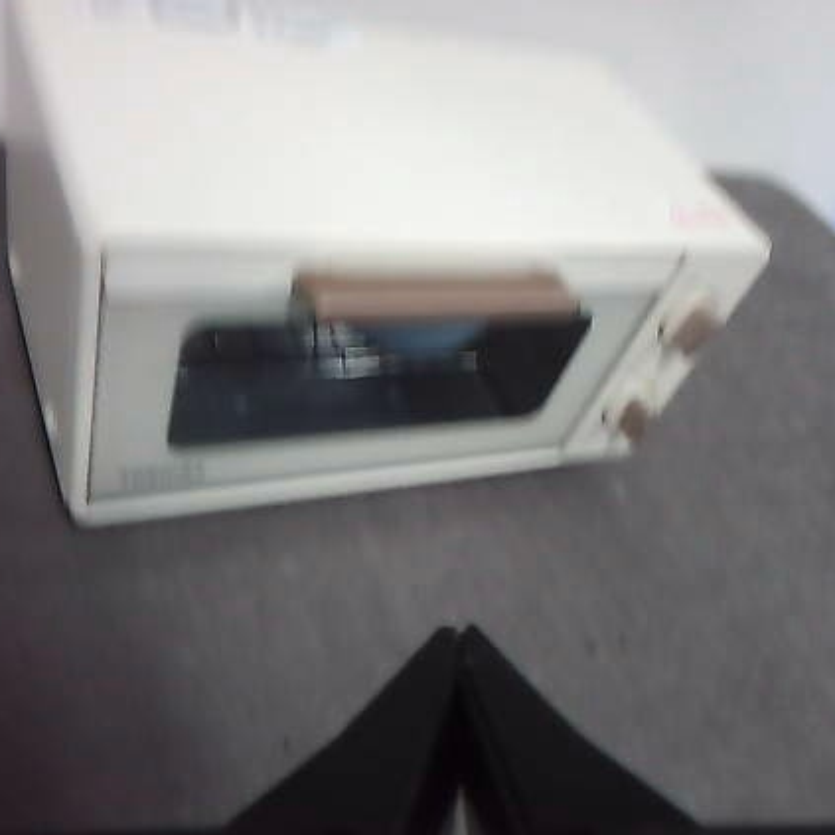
What's the straight-line gap from fingertip to the oven seen at (385, 277)?
11.5 in.

